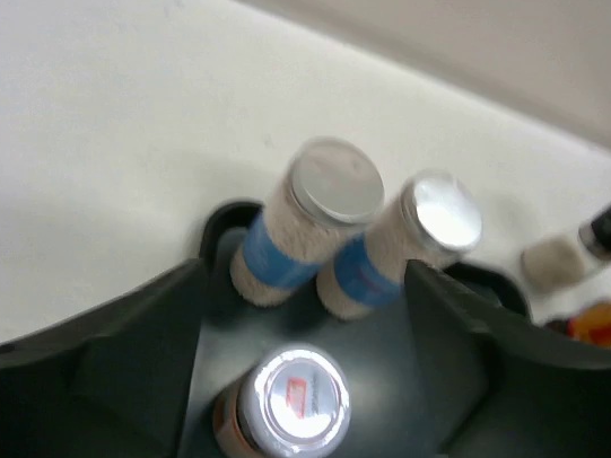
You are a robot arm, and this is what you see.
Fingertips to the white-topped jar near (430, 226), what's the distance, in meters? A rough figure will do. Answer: 0.14 meters
